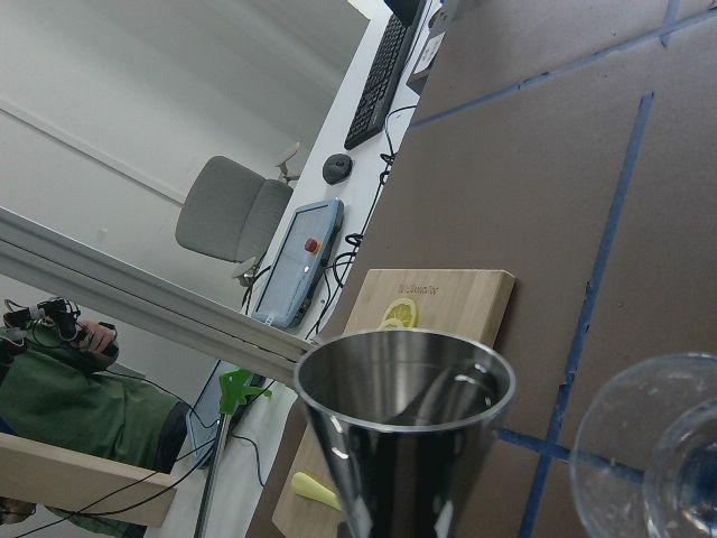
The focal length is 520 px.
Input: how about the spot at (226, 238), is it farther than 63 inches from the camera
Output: Yes
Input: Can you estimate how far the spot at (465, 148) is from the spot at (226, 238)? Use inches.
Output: ~62.4 inches
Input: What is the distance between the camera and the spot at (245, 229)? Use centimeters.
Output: ~213.8 centimeters
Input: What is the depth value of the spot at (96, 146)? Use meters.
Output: ~2.309 meters
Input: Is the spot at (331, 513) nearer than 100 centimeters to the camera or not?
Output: Yes
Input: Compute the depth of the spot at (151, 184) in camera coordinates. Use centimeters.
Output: ~241.9 centimeters
